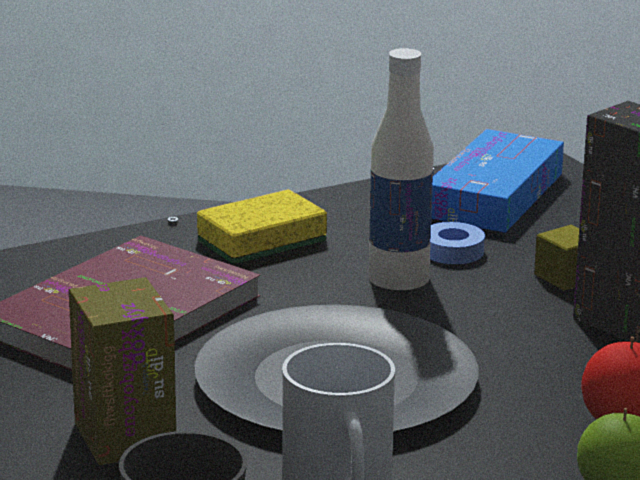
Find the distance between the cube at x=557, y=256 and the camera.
Close to 1.88 metres.
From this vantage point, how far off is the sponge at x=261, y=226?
It's about 1.94 metres away.
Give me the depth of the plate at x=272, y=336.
Estimated at 1.77 metres.
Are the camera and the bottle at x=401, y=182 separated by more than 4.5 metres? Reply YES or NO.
NO
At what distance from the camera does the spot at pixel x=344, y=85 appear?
Depth: 4.30 metres.
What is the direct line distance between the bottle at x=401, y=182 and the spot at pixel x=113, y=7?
Estimated: 2.58 metres.
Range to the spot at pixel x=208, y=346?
It's 1.74 metres away.
